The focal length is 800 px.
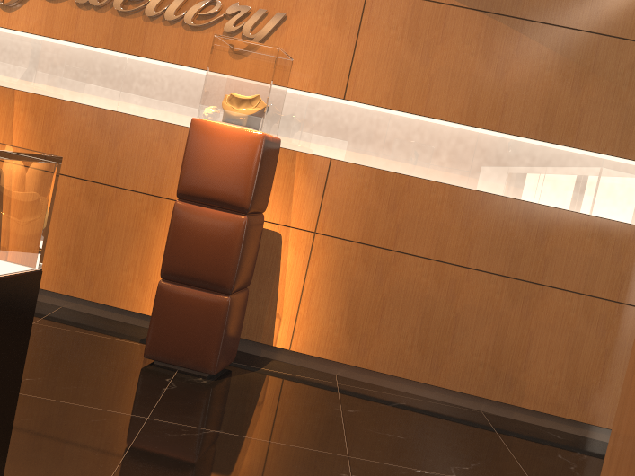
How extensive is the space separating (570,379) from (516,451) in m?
0.82

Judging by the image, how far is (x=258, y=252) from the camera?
5.12 metres

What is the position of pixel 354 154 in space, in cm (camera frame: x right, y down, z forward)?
(25, -56, 536)

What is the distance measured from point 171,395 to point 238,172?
1.31m

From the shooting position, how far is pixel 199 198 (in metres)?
4.71

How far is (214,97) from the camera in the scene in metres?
4.70

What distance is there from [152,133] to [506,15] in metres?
2.52

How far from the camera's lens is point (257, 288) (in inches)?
217

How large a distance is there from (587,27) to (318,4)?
69.7 inches

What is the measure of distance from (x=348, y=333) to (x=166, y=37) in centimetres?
238

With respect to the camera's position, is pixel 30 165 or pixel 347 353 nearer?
pixel 30 165

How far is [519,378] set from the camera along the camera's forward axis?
5246 mm

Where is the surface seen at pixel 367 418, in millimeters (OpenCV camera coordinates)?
(296, 1056, 4666)

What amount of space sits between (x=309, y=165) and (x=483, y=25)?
1474 mm

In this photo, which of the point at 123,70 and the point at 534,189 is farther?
the point at 123,70

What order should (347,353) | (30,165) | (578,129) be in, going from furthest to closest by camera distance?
(347,353), (578,129), (30,165)

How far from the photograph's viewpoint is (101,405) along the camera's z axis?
3970mm

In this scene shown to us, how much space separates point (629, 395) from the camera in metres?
3.54

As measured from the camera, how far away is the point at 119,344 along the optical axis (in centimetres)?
515

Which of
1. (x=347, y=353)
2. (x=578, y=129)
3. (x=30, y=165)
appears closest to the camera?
(x=30, y=165)

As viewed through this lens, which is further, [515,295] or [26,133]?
[26,133]

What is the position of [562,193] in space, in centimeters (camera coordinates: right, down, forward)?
(160, -29, 514)

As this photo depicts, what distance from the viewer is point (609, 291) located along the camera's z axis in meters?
5.12
